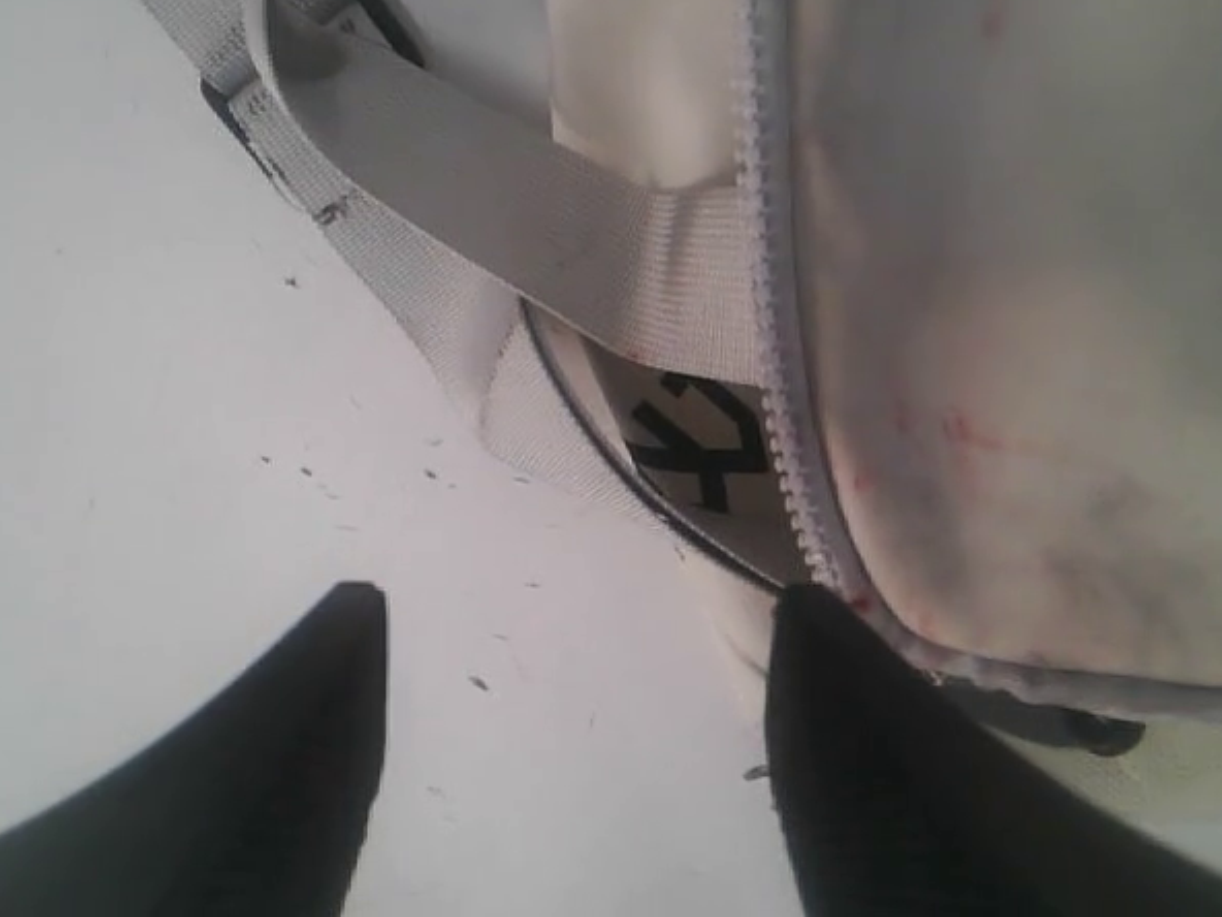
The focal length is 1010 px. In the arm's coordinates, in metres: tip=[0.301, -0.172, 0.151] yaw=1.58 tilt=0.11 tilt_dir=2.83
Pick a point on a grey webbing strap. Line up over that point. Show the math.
Grey webbing strap: at (496, 197)
Where the gripper would land: (563, 402)
Error right in the picture: about -0.015 m
Error up in the picture: about 0.042 m
Picture right, in the arm's axes = (cos(yaw), sin(yaw)) = (cos(1.58), sin(1.58)) = (-0.009, 1.000)
Picture up, in the arm's axes = (-sin(yaw), cos(yaw)) = (-1.000, -0.009)
Move = error right * picture right + error up * picture up = -0.015 * (-0.009, 1.000) + 0.042 * (-1.000, -0.009) = (-0.042, -0.015) m
Goal = tip + move = (0.301, -0.172) + (-0.042, -0.015) = (0.259, -0.187) m
Length of the move = sqrt((-0.042)^2 + (-0.015)^2) = 0.045 m
Lined up before moving (within 0.02 m)? 0.045 >= 0.02, so no
